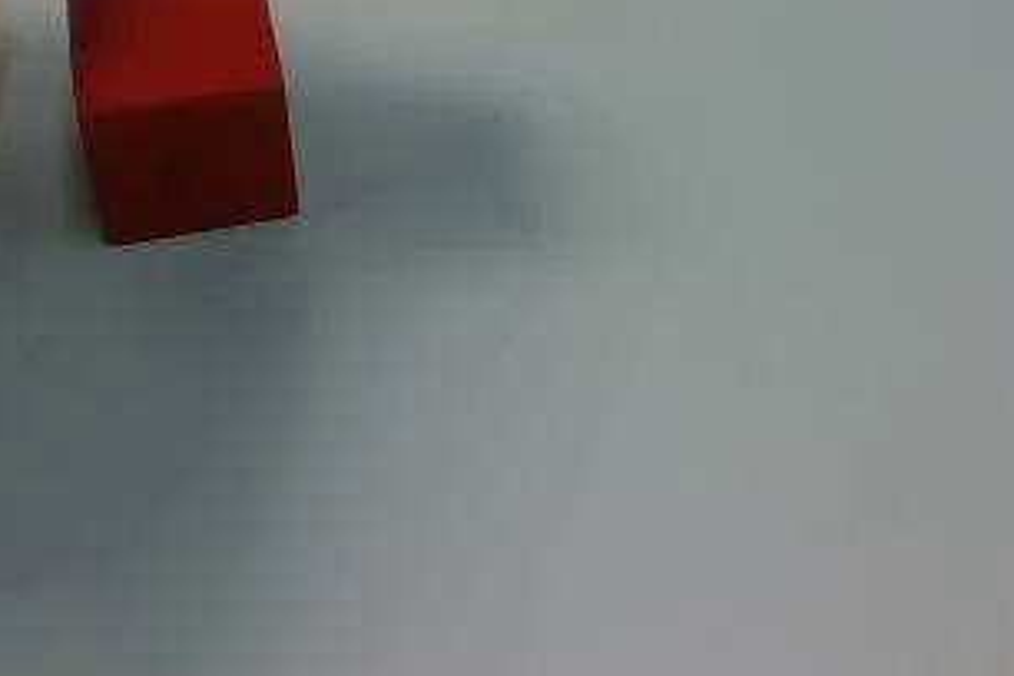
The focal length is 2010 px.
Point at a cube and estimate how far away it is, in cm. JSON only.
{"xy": [183, 104], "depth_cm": 46.2}
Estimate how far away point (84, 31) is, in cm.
47.7
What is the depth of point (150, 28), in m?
0.477
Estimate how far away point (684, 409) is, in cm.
46.2
